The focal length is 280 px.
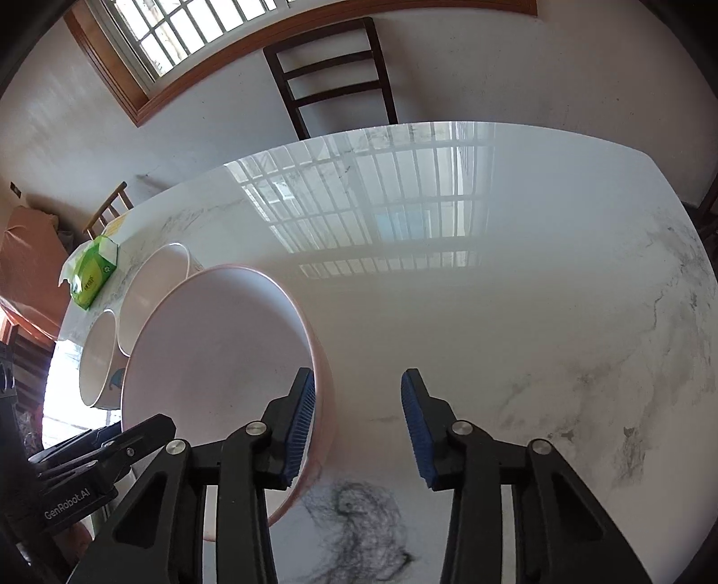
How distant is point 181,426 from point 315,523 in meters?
0.113

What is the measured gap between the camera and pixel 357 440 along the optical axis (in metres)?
0.159

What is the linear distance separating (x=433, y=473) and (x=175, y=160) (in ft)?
4.472

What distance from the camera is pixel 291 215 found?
0.270m

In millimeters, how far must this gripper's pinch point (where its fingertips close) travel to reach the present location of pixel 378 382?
47

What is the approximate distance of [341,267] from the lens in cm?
22.2

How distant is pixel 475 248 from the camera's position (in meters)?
0.196

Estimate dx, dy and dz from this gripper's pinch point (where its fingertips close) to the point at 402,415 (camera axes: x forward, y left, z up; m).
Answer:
(0.030, -0.027, -0.031)

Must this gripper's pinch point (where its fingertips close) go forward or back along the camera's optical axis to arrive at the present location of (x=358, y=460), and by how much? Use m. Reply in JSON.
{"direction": "forward", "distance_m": 0.024}

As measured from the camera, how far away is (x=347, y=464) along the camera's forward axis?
0.503 ft

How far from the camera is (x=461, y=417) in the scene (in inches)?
5.85

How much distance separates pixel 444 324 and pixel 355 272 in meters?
0.079

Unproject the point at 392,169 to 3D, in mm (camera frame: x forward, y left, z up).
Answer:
(262, -36, 141)

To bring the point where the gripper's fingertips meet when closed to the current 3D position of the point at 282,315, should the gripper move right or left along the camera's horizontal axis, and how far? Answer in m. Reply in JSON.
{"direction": "left", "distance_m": 0.043}

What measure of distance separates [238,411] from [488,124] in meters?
0.404

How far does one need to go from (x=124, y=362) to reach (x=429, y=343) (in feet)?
0.877

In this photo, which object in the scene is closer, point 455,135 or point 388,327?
point 388,327

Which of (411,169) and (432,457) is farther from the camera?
(411,169)

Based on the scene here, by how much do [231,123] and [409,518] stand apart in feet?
3.743

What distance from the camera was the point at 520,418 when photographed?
137 millimetres

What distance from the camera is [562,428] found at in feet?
0.407

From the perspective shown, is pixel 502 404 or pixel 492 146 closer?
pixel 502 404

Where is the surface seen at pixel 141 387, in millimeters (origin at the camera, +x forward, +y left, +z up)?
(136, 144, -55)

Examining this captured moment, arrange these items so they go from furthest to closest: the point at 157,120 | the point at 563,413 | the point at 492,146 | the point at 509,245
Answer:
the point at 157,120
the point at 492,146
the point at 509,245
the point at 563,413

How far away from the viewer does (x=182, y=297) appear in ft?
0.493

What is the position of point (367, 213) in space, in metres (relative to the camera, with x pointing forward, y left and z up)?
(0.241, -0.009, 0.083)

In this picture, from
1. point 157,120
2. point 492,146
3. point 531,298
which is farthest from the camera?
point 157,120
